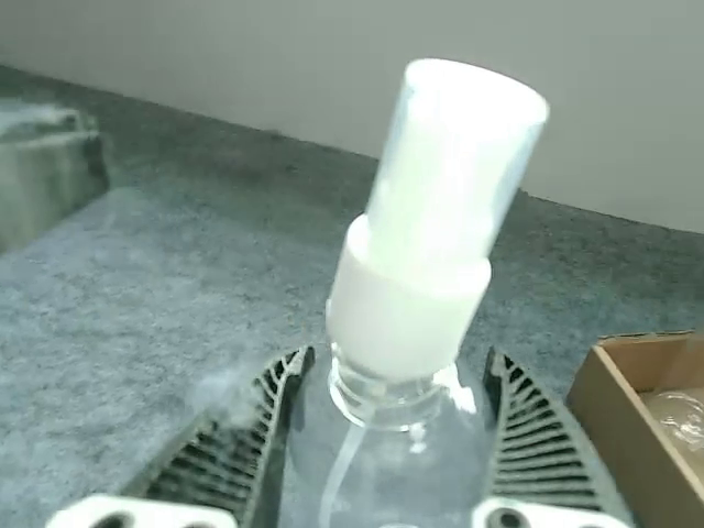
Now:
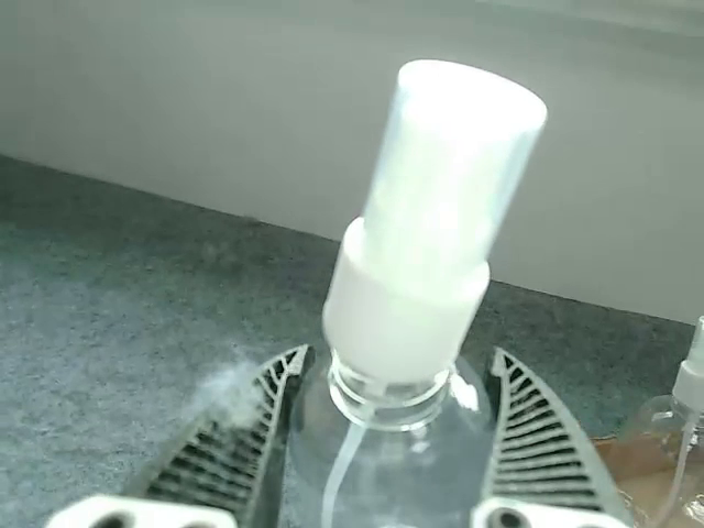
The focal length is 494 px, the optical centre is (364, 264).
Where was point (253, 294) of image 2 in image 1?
[274, 199]
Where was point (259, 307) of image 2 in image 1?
[280, 211]
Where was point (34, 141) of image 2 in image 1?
[47, 51]
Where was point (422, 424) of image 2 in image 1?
moved
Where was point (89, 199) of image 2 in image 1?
[102, 109]
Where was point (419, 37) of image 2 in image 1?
out of view
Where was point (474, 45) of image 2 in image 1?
out of view
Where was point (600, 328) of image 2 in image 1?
[658, 246]
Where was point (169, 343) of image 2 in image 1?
[183, 238]
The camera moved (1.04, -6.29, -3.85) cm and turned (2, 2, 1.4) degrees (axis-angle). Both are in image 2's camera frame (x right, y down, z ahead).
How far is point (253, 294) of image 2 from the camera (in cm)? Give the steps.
In image 1: (274, 199)
Lens distortion: small
Corrected for the turn = (274, 199) rotated by (-2, -2, -1.4) degrees = (255, 219)
Disparity in y = 219 − 294 = -75 px
Pixels from centre = 219 − 264 = -45 px
Depth = (focal length × move down − pixels from centre × move ahead) ÷ disparity = (494 × (-6.29) − (-45) × (-3.85)) ÷ (-75) = (-3107.26 − 173.25) ÷ (-75) = -3280.51 ÷ (-75) = 43.7 cm
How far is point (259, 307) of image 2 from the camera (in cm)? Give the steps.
In image 1: (280, 211)
Lens distortion: small
Corrected for the turn = (280, 211) rotated by (-2, -2, -1.4) degrees = (261, 230)
Disparity in y = 230 − 307 = -77 px
Pixels from centre = 230 − 264 = -34 px
Depth = (focal length × move down − pixels from centre × move ahead) ÷ disparity = (494 × (-6.29) − (-34) × (-3.85)) ÷ (-77) = (-3107.26 − 130.9) ÷ (-77) = -3238.16 ÷ (-77) = 42.1 cm
